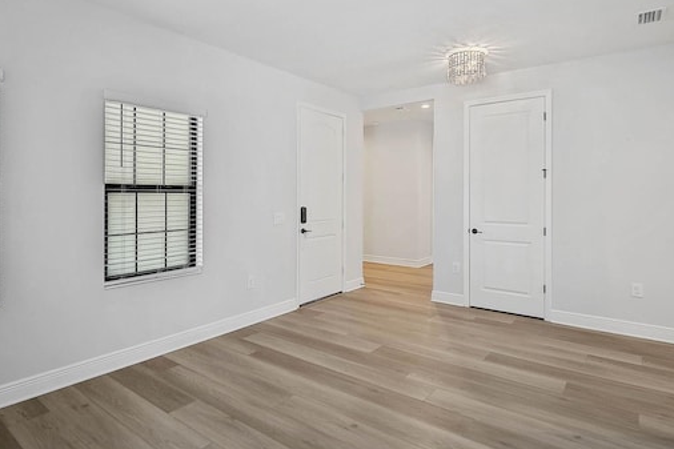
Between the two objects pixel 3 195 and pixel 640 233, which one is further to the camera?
pixel 640 233

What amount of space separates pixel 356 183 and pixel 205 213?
2476 millimetres

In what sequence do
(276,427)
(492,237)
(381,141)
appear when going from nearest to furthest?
(276,427), (492,237), (381,141)

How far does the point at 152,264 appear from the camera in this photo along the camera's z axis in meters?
3.26

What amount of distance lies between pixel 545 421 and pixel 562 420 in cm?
11

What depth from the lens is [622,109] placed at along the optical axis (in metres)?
3.86

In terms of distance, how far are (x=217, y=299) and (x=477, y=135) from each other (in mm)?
3248

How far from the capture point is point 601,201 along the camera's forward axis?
4005mm

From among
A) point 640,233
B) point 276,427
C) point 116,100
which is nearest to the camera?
point 276,427

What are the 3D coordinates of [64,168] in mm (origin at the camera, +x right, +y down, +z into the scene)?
(-1814, -375, 2705)

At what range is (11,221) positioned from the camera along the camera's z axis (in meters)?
2.48

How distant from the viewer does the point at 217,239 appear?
3758 millimetres

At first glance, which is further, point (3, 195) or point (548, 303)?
point (548, 303)

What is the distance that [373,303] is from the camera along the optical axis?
16.4 feet

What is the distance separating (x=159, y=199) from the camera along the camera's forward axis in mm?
3279

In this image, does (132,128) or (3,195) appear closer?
(3,195)

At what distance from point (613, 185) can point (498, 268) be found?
1.35 metres

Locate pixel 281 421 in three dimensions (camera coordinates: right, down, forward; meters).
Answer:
(-0.31, 1.10, 2.41)

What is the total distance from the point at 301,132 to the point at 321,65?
2.56 ft

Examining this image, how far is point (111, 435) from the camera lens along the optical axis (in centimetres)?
225

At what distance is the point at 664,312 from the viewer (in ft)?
12.4

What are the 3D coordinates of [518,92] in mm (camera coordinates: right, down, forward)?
(1907, -1394, 4373)

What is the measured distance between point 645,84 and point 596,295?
6.46 feet
